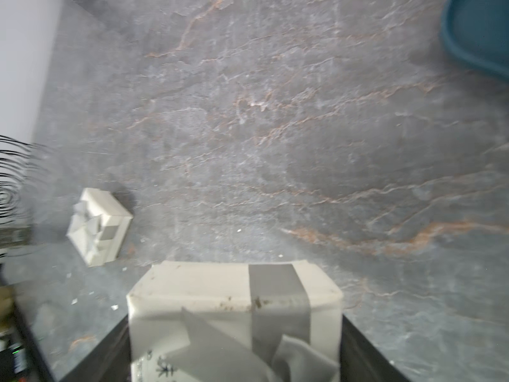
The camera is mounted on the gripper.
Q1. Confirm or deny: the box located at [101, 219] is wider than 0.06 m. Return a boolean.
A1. True

